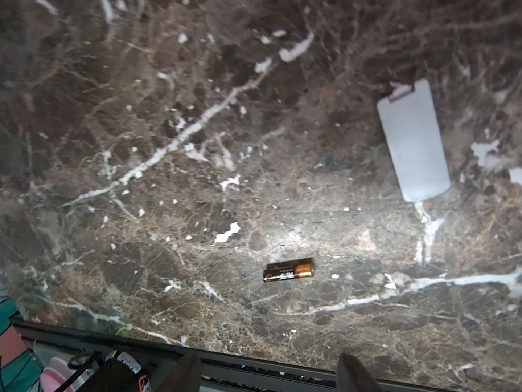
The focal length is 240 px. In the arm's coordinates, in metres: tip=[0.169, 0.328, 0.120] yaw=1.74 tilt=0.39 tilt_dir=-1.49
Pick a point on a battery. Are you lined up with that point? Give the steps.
Battery: at (298, 268)
Spot straight below the gripper: (318, 237)
Gap right in the picture ≈ -0.012 m
Gap up in the picture ≈ -0.024 m
Picture right, in the arm's axes = (cos(yaw), sin(yaw)) = (cos(1.74), sin(1.74)) = (-0.168, 0.986)
Picture up, in the arm's axes = (-sin(yaw), cos(yaw)) = (-0.986, -0.168)
Move = gap right · picture right + gap up · picture up = -0.012 · (-0.168, 0.986) + (-0.024) · (-0.986, -0.168) = (0.026, -0.008) m
New position = tip + move = (0.169, 0.328) + (0.026, -0.008) = (0.195, 0.320) m
Length of the move = √(0.026² + (-0.008)²) = 0.027 m
Lined up (within 0.02 m)? 0.027 ≥ 0.02, so no
